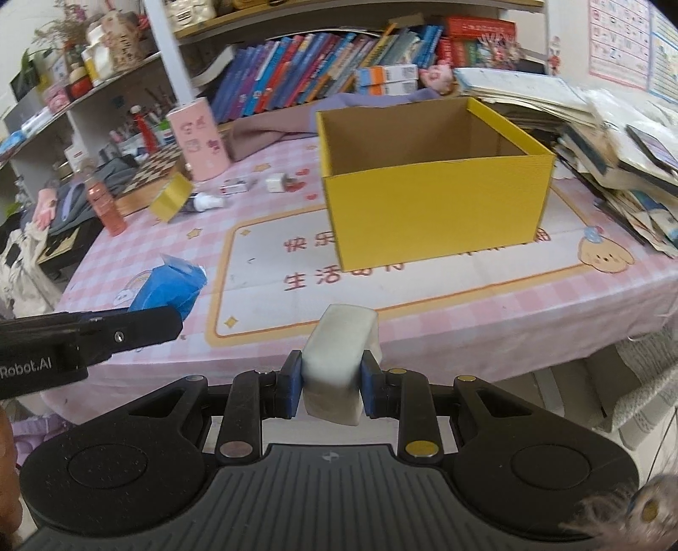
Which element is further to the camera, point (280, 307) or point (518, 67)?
point (518, 67)

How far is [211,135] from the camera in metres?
0.539

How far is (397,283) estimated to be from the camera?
320mm

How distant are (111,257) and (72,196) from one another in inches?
13.92

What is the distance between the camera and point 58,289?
1.972 ft

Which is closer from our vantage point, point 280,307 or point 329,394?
point 329,394

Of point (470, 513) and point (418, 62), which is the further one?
point (418, 62)

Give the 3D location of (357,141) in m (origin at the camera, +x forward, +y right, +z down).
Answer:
(0.434, 0.043, -0.207)

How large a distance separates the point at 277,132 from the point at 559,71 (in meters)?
0.765

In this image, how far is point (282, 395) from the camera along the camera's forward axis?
0.311ft

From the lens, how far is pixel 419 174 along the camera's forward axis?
0.256 meters

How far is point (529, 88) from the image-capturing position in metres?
0.457

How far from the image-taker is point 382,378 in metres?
0.102

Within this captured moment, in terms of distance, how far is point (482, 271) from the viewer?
30.9 centimetres

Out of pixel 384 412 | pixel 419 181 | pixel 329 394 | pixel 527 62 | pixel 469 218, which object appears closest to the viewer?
pixel 384 412

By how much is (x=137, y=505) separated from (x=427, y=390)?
0.077m

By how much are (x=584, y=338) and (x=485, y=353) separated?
0.567ft

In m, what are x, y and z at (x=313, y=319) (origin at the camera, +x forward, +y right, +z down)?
(0.308, -0.014, 0.036)

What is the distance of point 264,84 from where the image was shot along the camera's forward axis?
673mm

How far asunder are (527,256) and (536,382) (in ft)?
2.642

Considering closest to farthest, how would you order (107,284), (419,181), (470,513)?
(470,513) < (419,181) < (107,284)

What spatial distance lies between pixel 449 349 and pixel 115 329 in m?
0.270

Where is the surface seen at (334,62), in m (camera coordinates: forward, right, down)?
(0.641, 0.015, -0.539)
